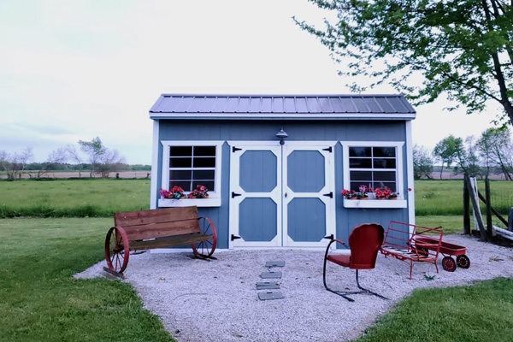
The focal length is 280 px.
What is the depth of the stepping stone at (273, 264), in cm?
465.6
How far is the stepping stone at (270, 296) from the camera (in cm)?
329.1
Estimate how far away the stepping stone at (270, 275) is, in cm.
410.9
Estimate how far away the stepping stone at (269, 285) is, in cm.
365.5
